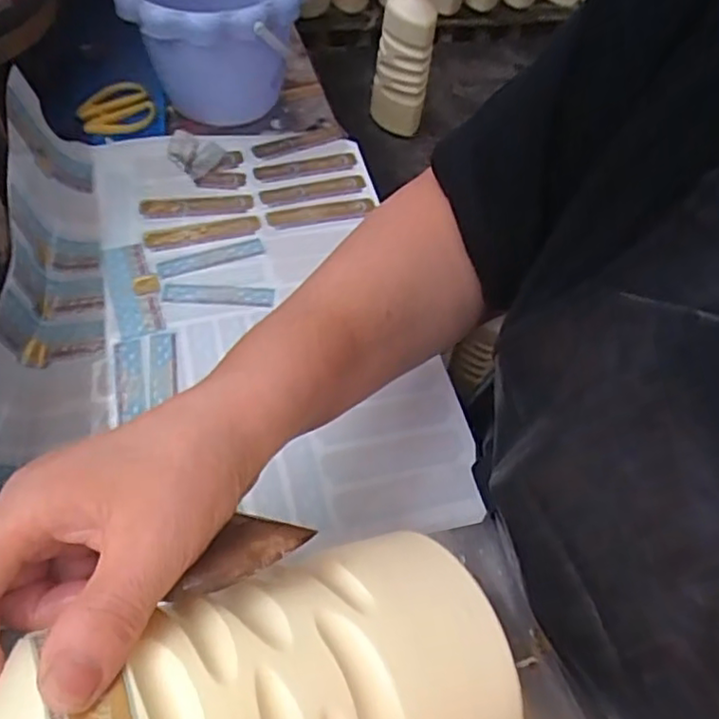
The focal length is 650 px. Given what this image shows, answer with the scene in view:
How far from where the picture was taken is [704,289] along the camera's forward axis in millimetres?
232

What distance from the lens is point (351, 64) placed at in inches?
48.07

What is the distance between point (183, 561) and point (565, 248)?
0.21 metres

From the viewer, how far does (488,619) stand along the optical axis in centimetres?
25.9

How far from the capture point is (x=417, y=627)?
24.7cm

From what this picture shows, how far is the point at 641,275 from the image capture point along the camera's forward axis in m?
0.25

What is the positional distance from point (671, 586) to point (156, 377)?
0.34 meters

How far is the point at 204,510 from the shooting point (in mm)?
220

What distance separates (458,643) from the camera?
0.25m

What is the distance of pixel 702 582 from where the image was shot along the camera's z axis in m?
0.24

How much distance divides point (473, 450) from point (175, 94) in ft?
1.41

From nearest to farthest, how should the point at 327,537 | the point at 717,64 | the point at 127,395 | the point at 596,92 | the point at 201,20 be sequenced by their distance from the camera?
1. the point at 717,64
2. the point at 596,92
3. the point at 327,537
4. the point at 127,395
5. the point at 201,20

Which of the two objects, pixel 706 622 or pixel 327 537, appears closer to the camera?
pixel 706 622

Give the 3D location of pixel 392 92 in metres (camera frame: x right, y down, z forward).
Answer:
(0.051, -0.416, 1.046)

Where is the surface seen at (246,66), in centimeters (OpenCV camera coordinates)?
(-9.7, -24.8, 57.0)

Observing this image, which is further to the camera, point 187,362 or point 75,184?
point 75,184

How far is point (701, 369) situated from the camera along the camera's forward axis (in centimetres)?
23.5

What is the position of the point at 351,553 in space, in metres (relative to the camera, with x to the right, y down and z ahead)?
(-0.004, 0.083, 0.270)

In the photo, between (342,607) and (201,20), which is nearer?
(342,607)

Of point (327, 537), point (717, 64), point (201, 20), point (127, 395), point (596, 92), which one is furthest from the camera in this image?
point (201, 20)

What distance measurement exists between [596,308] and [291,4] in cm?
41.1

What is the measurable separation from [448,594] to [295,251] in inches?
13.21

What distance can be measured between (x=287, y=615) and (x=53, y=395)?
0.914 feet
